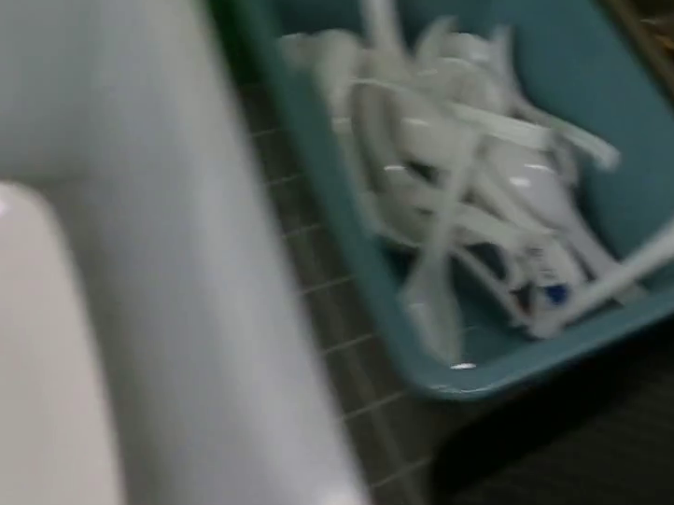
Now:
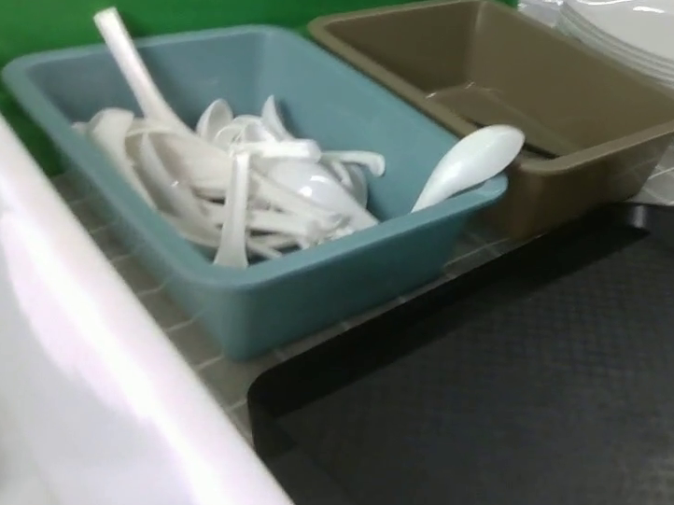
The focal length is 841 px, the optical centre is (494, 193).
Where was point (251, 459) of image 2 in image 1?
out of view
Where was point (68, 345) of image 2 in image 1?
out of view
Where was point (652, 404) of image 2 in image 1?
out of view
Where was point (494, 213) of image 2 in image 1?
out of view
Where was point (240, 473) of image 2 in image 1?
out of view
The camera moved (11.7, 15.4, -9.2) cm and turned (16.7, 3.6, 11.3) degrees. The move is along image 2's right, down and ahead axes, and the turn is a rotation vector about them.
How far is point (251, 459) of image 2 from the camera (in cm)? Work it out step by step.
Match in image 1: out of view, so can't triangulate
Depth by eye ≈ 27.4 cm
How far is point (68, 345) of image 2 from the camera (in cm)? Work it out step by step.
Match in image 1: out of view, so can't triangulate
Depth by eye ≈ 33.4 cm
